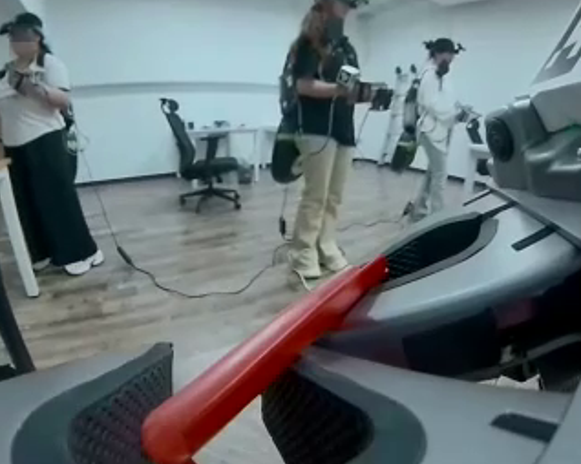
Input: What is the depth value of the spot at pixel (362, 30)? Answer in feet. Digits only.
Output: 16.3
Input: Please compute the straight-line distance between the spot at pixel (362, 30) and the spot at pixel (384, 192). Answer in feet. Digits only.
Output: 12.5
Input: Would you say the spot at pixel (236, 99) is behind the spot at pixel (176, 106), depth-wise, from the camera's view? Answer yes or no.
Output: yes
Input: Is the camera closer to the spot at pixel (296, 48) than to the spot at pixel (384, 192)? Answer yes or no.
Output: yes
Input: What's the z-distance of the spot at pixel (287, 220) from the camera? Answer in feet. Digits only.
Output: 8.3
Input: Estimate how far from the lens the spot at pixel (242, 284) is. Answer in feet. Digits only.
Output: 4.9
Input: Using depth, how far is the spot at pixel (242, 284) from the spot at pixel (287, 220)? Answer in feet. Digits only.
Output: 3.7
